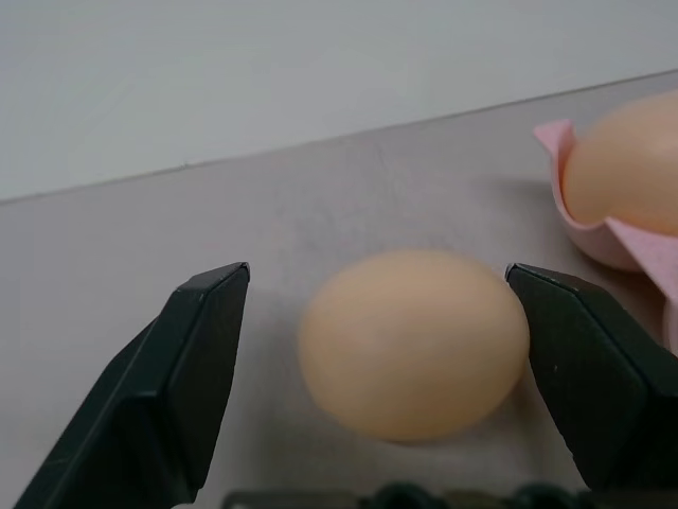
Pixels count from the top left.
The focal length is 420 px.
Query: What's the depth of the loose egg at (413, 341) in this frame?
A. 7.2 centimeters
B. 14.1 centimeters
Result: A.
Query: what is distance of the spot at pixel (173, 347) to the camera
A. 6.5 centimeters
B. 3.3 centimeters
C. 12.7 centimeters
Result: A.
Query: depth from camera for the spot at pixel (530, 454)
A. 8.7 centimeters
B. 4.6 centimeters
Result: A.
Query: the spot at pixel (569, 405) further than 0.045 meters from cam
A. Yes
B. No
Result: A.
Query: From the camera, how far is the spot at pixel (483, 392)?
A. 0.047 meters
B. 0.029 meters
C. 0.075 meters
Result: C.
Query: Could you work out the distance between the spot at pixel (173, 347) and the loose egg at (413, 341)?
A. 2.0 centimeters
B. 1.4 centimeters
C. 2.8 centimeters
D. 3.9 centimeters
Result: D.
